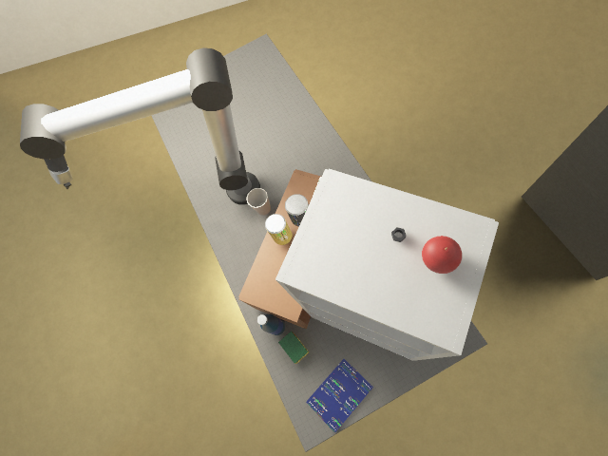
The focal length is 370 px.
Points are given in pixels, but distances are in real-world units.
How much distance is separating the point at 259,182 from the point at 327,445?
128.2cm

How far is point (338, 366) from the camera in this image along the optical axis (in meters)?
1.279

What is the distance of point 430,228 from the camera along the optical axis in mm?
751

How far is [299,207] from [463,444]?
54.92 inches

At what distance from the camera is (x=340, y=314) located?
921 millimetres

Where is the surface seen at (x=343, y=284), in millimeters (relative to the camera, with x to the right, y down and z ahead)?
(79, 113, 736)

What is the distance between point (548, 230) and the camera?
77.56 inches

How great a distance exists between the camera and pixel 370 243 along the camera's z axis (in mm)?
757

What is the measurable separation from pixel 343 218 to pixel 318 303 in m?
0.267

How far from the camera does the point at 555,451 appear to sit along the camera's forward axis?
163.1 centimetres

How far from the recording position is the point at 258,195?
1498 mm

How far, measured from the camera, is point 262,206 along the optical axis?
1437mm

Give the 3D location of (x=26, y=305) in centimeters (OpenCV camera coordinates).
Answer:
(-169.7, 47.3, 225.0)

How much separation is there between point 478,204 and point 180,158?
160.4 cm

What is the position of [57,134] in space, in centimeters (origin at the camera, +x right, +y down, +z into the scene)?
(-71.3, -27.1, 106.5)

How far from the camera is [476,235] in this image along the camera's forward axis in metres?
0.733

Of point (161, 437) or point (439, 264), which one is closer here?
point (439, 264)

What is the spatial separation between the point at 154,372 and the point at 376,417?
1.190m

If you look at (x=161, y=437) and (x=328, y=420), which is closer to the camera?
(x=328, y=420)

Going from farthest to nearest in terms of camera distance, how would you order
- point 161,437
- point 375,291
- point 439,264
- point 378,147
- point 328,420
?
point 378,147 > point 161,437 > point 328,420 > point 375,291 > point 439,264

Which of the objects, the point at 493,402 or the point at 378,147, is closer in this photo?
the point at 493,402

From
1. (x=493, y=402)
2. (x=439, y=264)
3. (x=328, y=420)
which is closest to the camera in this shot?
(x=439, y=264)

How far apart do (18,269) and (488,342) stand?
9.182 ft
